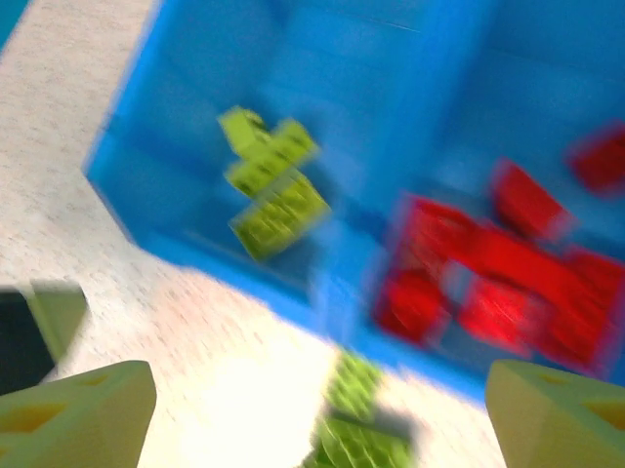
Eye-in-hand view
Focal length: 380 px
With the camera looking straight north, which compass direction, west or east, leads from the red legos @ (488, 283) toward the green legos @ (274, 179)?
west
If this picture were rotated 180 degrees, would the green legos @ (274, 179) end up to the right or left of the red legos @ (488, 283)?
right
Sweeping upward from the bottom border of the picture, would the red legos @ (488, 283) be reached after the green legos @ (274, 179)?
no
